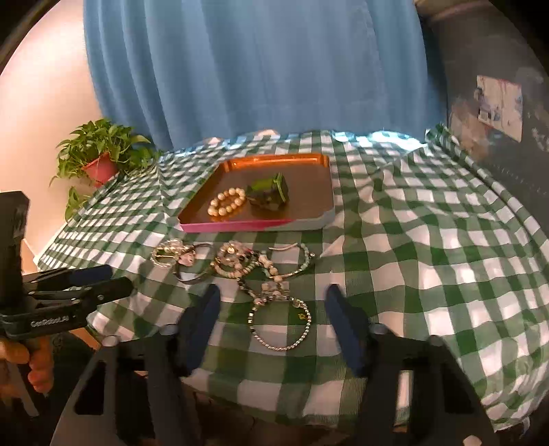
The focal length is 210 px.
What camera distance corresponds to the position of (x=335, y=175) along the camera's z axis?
1.236ft

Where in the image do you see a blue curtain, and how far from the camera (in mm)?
(257,69), 487 mm

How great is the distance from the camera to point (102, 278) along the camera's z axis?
171mm

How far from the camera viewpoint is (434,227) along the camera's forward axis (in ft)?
0.70

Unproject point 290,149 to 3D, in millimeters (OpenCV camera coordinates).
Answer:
(44, -215, 511)

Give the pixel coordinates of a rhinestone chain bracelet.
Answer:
(280, 326)

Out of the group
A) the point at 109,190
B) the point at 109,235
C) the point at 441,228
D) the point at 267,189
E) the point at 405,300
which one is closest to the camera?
the point at 405,300

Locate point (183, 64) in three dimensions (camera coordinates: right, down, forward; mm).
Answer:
(-302, -568, 491)

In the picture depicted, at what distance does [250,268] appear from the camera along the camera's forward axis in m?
0.23

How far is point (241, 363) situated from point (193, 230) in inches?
8.40

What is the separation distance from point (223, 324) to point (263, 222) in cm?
13.8

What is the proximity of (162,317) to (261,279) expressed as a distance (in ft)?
0.40

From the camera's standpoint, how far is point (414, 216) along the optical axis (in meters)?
0.25

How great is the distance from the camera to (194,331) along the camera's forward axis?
74mm

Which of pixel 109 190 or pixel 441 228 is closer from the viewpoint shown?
pixel 441 228

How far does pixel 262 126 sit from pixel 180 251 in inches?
20.87

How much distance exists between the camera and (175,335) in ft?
0.23

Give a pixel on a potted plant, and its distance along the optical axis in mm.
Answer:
[100,161], 529 mm

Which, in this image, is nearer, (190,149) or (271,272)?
(271,272)

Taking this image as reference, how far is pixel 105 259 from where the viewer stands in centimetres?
29.5
